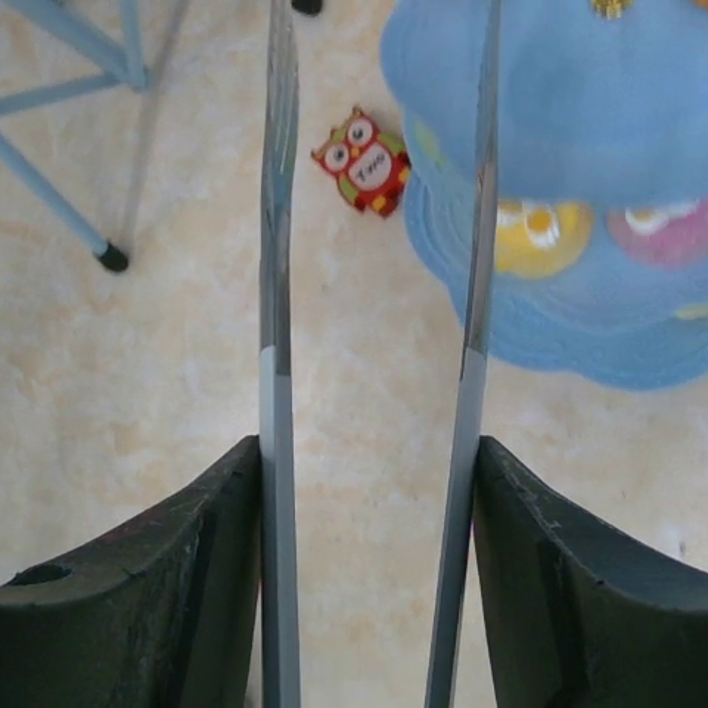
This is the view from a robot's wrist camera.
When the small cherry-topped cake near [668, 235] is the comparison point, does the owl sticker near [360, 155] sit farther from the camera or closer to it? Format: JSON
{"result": "farther"}
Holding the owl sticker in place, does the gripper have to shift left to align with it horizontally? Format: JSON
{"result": true}
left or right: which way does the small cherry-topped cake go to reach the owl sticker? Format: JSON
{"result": "left"}
